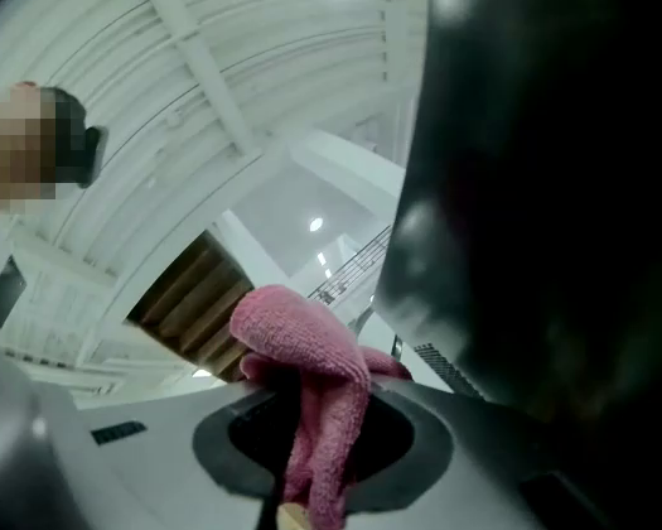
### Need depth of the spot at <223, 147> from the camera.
Its depth is about 1.35 meters.

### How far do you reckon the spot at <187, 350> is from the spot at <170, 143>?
approx 2.13 meters

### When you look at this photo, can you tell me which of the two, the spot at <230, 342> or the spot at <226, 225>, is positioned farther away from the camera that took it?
The spot at <230, 342> is the farther one.

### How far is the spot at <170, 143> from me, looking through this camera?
Looks like 1.02 meters.

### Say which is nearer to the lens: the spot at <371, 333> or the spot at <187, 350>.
Should be the spot at <371, 333>.

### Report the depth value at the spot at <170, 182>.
About 1.21 meters from the camera.

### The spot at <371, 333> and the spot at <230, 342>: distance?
Estimated: 1.81 meters.

